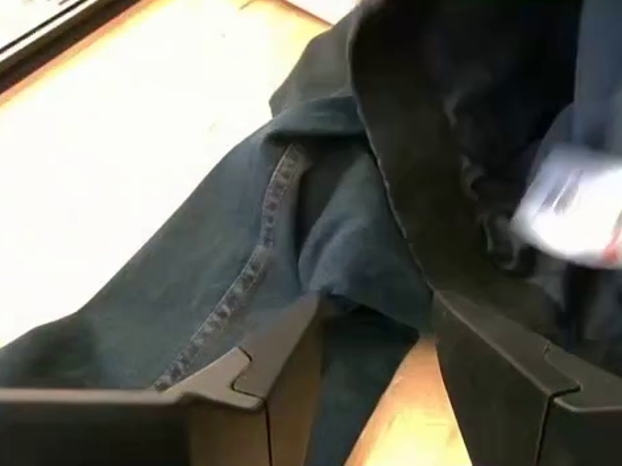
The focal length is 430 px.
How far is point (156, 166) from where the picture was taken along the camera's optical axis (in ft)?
1.061

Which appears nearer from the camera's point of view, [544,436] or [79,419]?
[79,419]

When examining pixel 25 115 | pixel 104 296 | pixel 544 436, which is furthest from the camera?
pixel 25 115

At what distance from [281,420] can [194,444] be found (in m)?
0.032

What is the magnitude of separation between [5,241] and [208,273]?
141 mm

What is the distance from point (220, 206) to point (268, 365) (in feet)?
0.741

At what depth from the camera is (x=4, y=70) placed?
0.365m

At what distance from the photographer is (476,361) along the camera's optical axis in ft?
0.253

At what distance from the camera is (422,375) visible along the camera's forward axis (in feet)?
0.810

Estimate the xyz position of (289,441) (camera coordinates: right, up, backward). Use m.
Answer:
(-0.004, -0.035, -0.072)

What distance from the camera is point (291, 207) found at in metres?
0.253

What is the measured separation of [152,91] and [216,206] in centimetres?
14.7

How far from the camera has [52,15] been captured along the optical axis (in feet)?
1.297

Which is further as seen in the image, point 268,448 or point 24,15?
point 24,15

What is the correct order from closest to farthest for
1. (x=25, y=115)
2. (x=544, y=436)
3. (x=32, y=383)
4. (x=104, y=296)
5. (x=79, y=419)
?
(x=79, y=419)
(x=544, y=436)
(x=32, y=383)
(x=104, y=296)
(x=25, y=115)

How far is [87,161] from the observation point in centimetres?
32.4

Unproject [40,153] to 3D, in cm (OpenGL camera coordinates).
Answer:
(-20.1, 5.9, -32.7)

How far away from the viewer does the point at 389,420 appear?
23.4 centimetres

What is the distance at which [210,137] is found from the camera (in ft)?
1.112

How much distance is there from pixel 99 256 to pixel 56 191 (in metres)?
0.066

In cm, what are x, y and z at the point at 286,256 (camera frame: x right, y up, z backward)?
(-1.4, -1.3, -25.1)

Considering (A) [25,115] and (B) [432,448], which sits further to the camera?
(A) [25,115]

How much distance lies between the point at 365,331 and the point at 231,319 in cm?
7.7
